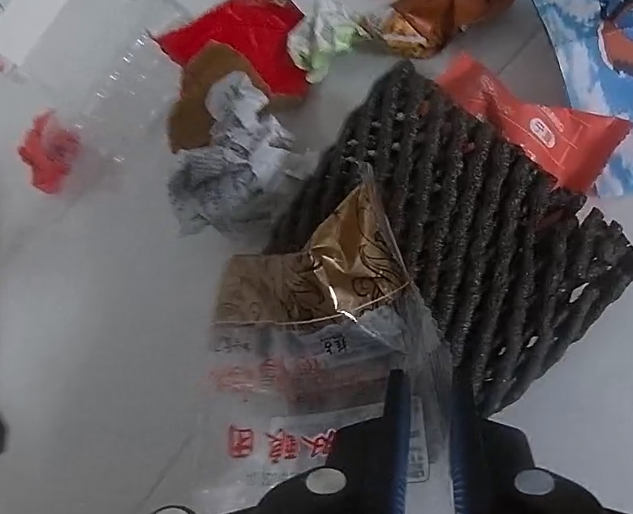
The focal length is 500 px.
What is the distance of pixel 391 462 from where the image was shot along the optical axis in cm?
8.4

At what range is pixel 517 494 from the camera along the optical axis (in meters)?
0.07

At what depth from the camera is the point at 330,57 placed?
227mm

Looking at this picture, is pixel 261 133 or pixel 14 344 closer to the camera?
pixel 261 133

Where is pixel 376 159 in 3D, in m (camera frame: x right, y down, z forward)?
(0.017, -0.028, 0.140)

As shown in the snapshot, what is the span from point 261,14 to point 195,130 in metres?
0.07

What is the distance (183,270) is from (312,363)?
137 mm

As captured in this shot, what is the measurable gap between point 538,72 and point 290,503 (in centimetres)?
18.5

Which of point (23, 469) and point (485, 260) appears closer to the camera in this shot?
point (485, 260)

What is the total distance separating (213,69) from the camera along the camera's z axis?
0.22 m

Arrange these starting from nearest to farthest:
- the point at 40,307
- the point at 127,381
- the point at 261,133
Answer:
the point at 261,133 → the point at 127,381 → the point at 40,307

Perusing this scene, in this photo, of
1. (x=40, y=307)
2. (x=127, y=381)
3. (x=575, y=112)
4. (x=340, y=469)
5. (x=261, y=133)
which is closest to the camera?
(x=340, y=469)

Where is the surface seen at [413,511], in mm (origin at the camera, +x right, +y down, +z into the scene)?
(31, 91, 158)

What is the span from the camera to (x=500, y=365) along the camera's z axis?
0.13 m

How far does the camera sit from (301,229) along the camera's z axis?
15.9cm

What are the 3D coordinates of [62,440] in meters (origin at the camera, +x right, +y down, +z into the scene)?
(-0.174, 0.117, 0.286)

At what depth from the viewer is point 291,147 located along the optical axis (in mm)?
240

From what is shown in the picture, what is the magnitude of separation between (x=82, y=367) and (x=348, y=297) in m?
0.23

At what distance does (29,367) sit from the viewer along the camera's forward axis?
1.094 ft

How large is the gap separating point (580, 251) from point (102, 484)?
27.4 centimetres

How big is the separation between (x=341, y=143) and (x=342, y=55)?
111 millimetres

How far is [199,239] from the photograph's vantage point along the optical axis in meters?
0.26

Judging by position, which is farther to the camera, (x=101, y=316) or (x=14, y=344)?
(x=14, y=344)
